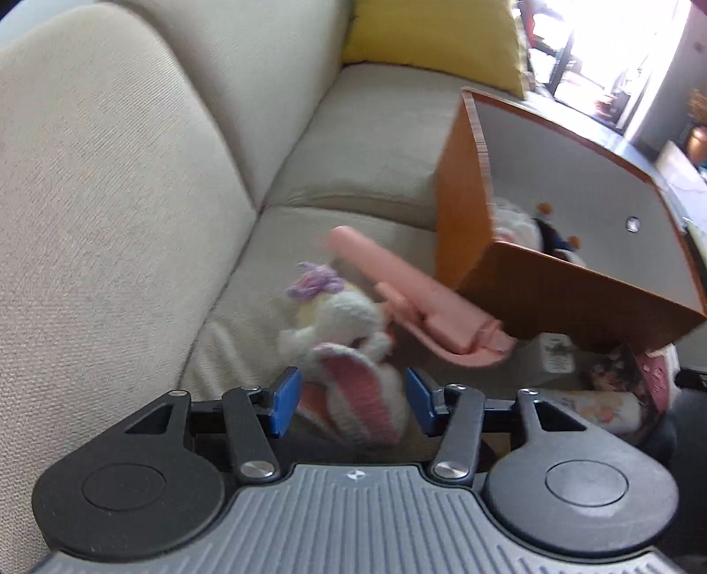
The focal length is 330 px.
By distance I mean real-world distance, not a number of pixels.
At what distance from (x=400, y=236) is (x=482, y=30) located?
2.028 feet

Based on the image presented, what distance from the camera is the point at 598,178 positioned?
0.272 metres

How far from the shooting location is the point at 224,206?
29.1cm

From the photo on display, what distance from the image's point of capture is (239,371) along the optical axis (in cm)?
24.0

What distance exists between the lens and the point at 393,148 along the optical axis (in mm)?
390

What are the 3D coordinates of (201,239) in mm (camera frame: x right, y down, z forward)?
(-141, -54, 268)

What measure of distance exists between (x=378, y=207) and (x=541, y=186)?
7.50 inches

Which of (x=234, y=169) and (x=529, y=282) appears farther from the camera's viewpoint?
(x=234, y=169)

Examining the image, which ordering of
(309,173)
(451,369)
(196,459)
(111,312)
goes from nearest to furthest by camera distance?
(196,459) → (111,312) → (451,369) → (309,173)

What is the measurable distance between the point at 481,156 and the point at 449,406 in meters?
0.194

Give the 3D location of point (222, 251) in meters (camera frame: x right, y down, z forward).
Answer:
(-0.131, -0.047, 0.298)

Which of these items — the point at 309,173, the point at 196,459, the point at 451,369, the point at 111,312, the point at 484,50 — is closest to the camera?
the point at 196,459

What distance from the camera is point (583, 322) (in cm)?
21.4

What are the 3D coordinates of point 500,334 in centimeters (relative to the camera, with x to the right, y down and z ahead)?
(9.2, 2.2, 19.8)

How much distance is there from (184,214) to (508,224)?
0.266m

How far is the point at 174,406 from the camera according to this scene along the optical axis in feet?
0.263

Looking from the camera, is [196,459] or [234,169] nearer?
[196,459]

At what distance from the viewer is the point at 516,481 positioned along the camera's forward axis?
0.181 feet

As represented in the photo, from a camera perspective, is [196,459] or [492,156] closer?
[196,459]

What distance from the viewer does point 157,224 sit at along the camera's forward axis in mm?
217

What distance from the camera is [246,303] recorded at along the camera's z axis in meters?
0.277

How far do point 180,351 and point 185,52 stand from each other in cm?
26.8

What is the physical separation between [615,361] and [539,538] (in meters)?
0.268
